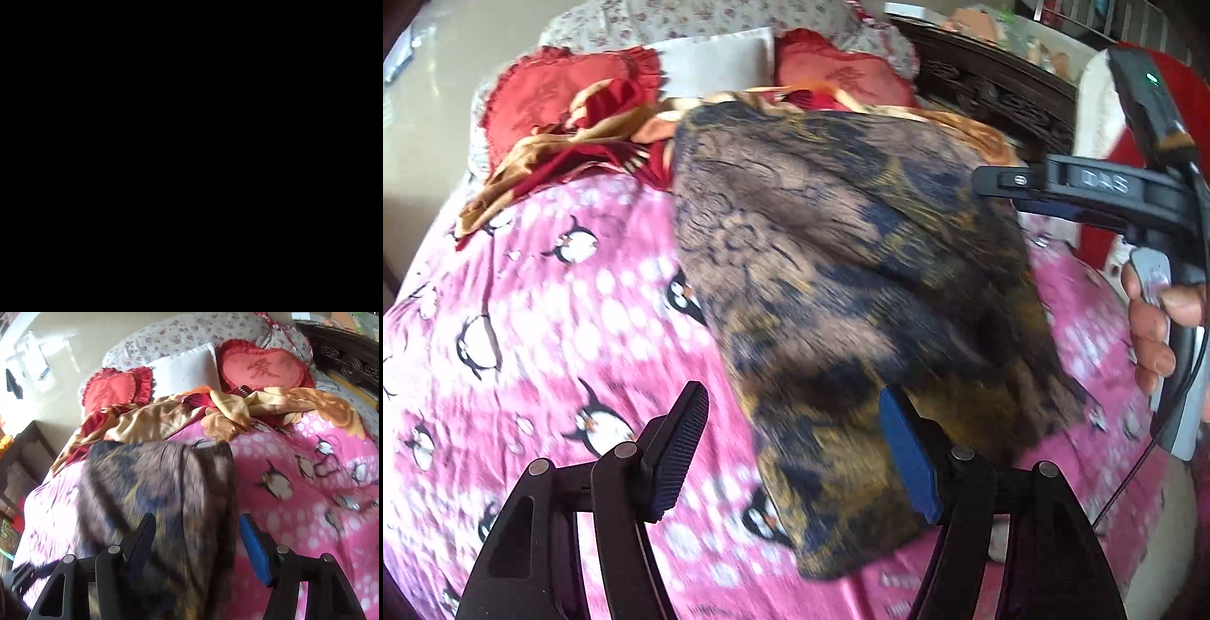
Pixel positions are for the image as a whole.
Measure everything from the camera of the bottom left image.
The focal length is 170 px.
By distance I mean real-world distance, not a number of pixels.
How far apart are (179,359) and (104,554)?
726 mm

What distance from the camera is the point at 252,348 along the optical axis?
58.5cm

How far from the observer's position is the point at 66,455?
1.144 feet

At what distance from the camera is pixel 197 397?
0.36 m

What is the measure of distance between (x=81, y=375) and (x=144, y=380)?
32.01 inches

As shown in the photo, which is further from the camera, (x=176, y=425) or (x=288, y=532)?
(x=176, y=425)

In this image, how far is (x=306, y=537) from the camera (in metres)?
0.15

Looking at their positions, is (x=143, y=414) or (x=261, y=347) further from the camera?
(x=261, y=347)

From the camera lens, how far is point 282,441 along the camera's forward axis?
0.25 metres

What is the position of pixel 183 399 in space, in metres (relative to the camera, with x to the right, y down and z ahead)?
(-0.015, -0.159, 0.374)

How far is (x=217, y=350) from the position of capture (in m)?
0.60

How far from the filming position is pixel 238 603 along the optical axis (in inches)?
4.94

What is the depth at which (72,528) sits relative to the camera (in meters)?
0.25

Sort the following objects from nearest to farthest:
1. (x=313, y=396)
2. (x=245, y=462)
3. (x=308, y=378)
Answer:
1. (x=245, y=462)
2. (x=313, y=396)
3. (x=308, y=378)

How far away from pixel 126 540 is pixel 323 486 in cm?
30.4

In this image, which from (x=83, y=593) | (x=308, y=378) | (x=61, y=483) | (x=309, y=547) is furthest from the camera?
(x=308, y=378)

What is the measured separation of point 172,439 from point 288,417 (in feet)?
0.89

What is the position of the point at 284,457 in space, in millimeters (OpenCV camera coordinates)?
(136, -13, 212)

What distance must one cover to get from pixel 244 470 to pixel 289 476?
0.210 feet

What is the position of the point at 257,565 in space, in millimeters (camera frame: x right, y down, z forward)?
(37, 54, 73)

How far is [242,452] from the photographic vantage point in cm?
23.0

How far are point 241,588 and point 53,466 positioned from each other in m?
0.51

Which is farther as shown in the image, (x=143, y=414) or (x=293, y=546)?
(x=143, y=414)
